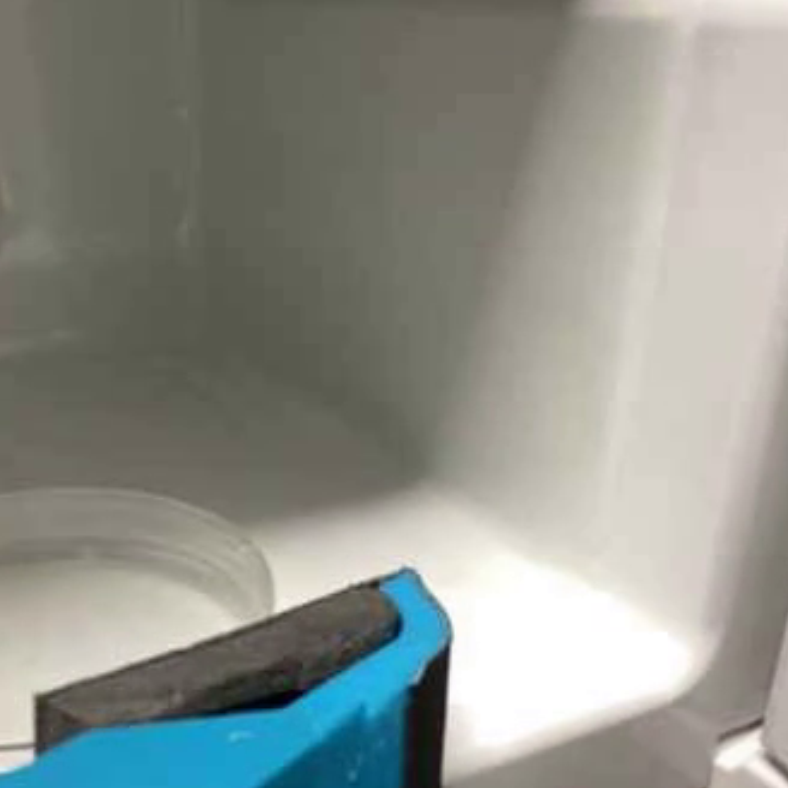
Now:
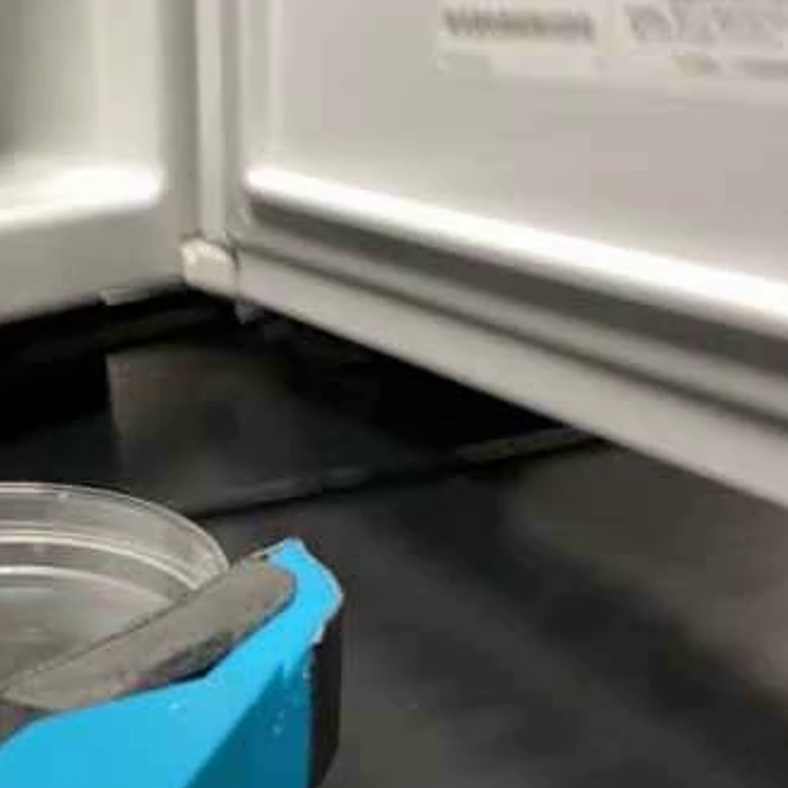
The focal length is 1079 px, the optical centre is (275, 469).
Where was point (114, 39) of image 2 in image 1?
[653, 406]
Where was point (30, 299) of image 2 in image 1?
out of view
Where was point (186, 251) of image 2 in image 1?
[724, 754]
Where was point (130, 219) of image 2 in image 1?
[640, 720]
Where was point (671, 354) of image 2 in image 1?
out of view
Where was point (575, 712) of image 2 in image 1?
out of view
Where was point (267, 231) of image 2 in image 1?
out of view
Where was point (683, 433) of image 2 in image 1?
out of view
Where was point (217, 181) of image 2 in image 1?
out of view
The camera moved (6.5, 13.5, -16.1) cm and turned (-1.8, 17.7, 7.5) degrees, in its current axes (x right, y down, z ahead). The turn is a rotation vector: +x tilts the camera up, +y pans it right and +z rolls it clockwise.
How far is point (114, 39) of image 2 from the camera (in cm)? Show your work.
In image 1: (653, 406)
Lens distortion: small
With the camera's turn undone = (653, 406) rotated by (1.8, -17.7, -7.5) degrees = (294, 351)
Shift in y = 351 - 39 = 312 px
Pixels from centre = 351 - 469 = -118 px
Depth = (focal length · move down - pixels from centre · move ahead) / shift = (1079 · 13.5 - (-118) · (-16.1)) / 312 = (14566.5 - 1899.8) / 312 = 12666.7 / 312 = 40.6 cm
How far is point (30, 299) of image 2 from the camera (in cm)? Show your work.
In image 1: out of view, so can't triangulate
Depth ≈ 38.6 cm
